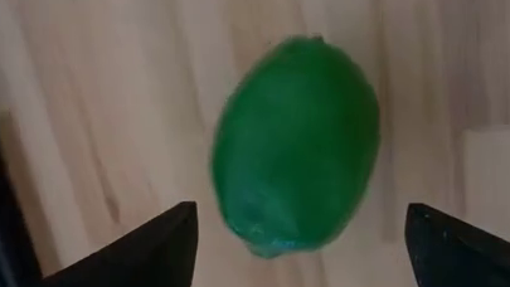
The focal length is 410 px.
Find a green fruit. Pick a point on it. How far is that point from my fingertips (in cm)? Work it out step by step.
Where the fingertips would meet: at (311, 225), depth ≈ 11.0 cm
Green fruit: at (297, 137), depth ≈ 13.5 cm
Forward = object depth − fingertip depth = 13.5 − 11.0 = 2.5 cm
Right of the fingertips ≈ -0.2 cm
Down from the fingertips ≈ -2.4 cm
Distance = √(forward² + right² + down²) = √(2.5² + (-0.2)² + (-2.4)²) = 3.5 cm
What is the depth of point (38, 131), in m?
0.23
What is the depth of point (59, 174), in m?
0.23
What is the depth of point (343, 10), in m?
0.18
